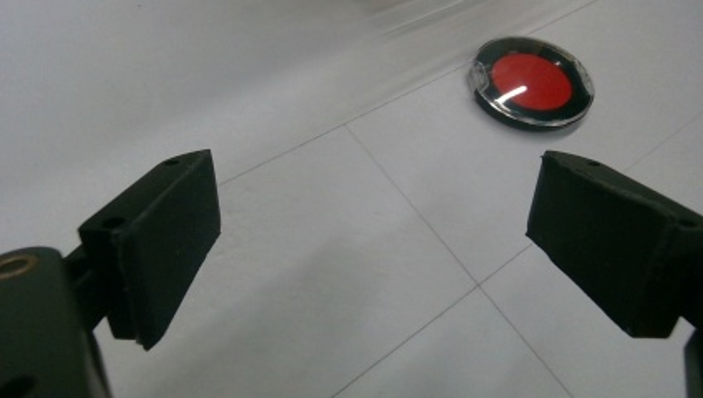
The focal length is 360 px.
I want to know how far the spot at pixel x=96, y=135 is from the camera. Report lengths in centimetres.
16.2 centimetres

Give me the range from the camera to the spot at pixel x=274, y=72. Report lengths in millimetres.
187 millimetres

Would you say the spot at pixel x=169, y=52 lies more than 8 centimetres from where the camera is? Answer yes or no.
yes

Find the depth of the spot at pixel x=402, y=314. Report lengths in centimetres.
12.9 centimetres

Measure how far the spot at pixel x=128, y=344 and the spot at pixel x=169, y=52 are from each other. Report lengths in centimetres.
14.7 centimetres

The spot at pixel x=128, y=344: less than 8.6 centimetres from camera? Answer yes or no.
no

